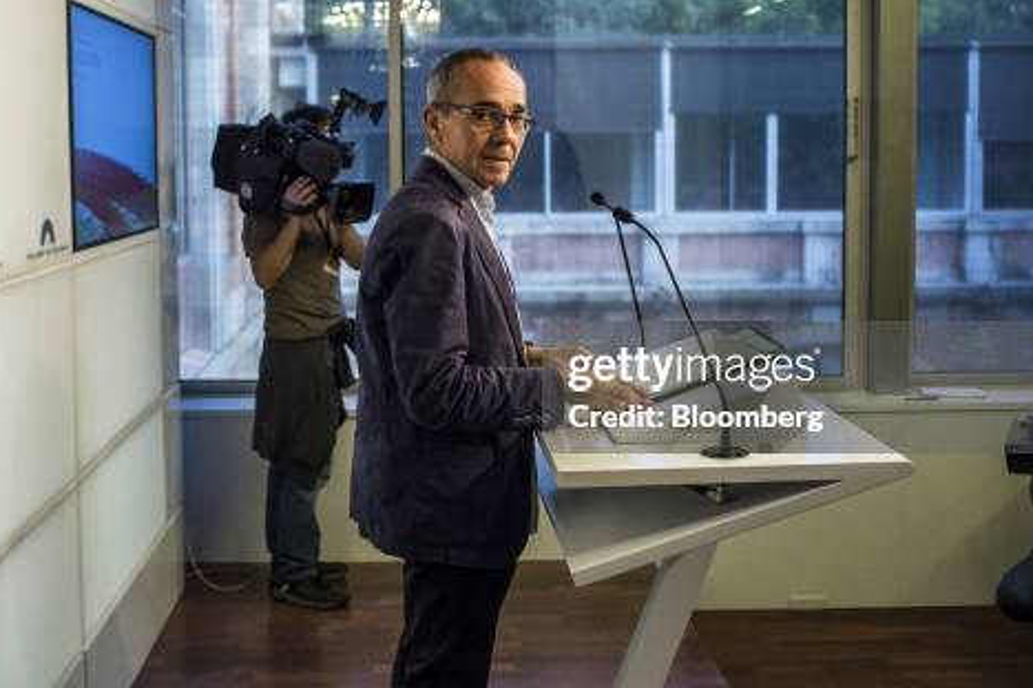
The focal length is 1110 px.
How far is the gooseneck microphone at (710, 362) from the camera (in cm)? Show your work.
Edges: (600, 191), (724, 459)
True size across the view ≈ 41.8 cm
Apparent size = √((724 − 600)² + (459 − 191)²) = 295 px
Depth = focal length × true size / apparent size = 1110 × 41.8 / 295 = 157.3 cm
